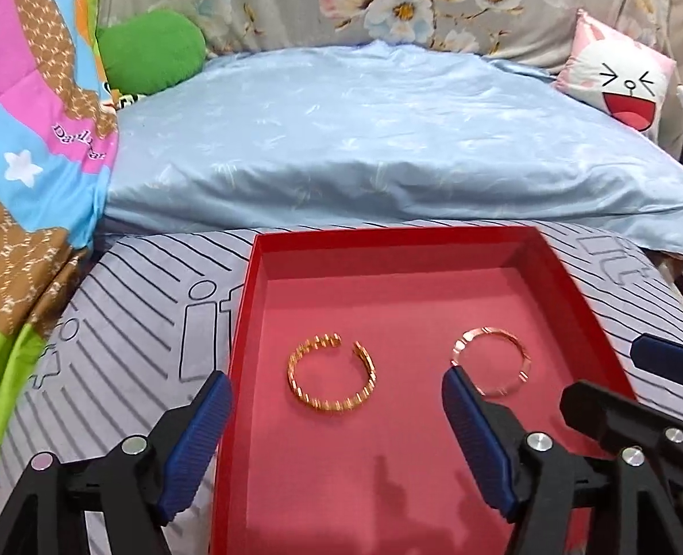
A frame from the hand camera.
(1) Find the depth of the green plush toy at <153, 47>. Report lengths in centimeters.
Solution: 70.5 cm.
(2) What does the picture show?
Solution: Robot gripper fingers reach over a shallow red tray holding two gold-toned bangles, with pale blue fabric and cushions behind it.
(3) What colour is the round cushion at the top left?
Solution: Green
